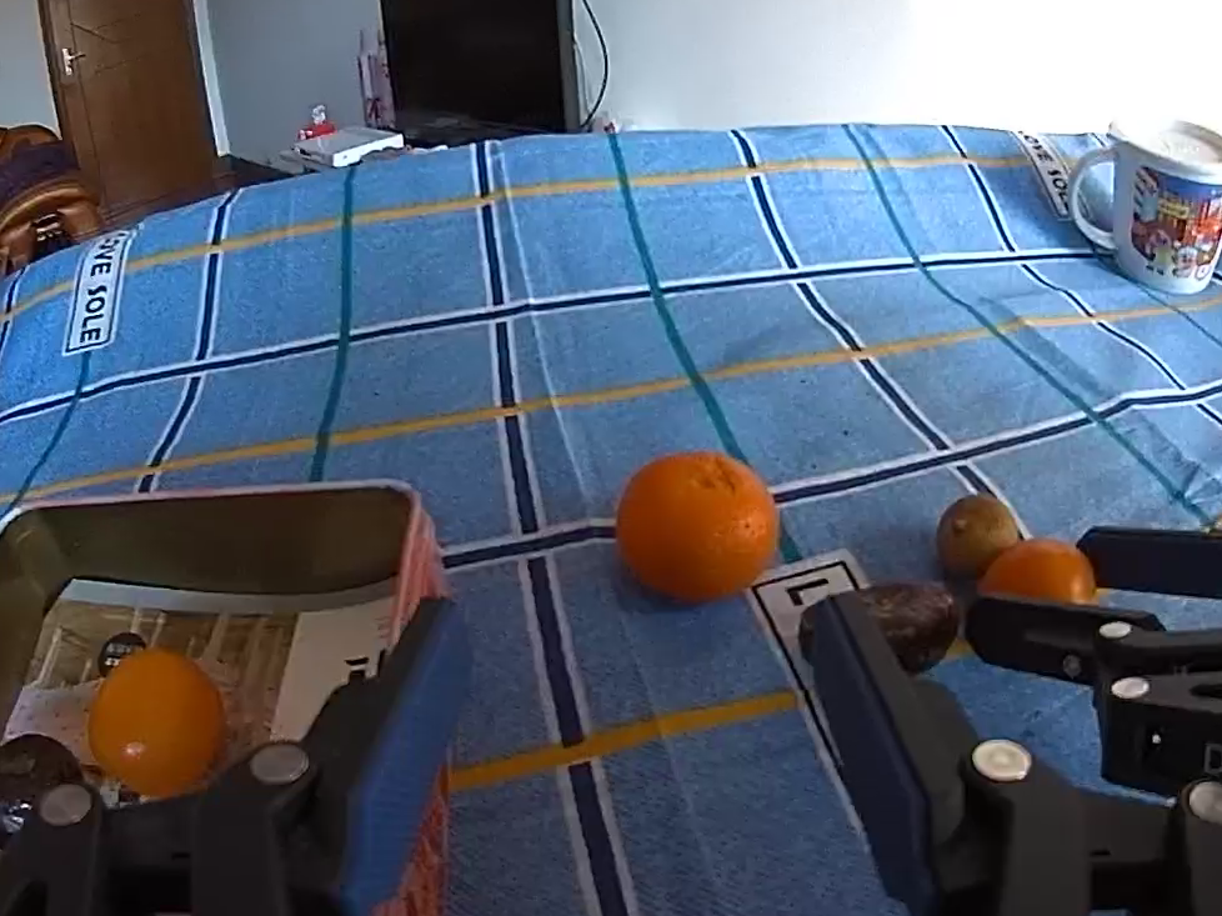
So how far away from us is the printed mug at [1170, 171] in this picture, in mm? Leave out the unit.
353
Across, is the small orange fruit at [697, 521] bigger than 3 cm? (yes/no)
Yes
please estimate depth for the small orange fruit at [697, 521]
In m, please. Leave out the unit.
0.206
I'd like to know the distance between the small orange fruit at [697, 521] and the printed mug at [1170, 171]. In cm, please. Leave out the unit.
37.4
